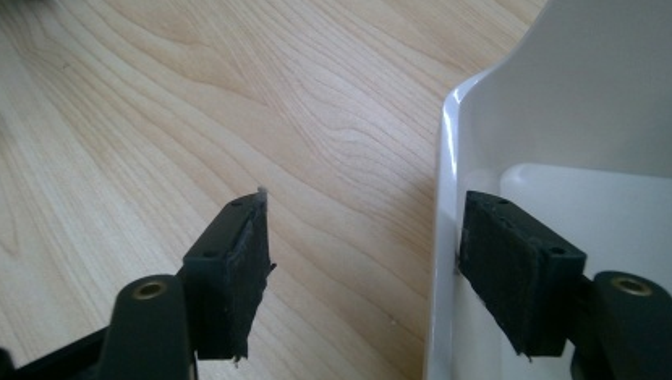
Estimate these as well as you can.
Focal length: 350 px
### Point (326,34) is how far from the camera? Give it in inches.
8.1 in

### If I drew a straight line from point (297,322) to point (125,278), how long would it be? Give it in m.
0.080 m

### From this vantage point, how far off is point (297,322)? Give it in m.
0.151 m

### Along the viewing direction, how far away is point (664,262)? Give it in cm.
15.5 cm

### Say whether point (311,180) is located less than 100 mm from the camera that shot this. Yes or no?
no

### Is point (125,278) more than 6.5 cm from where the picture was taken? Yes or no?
yes

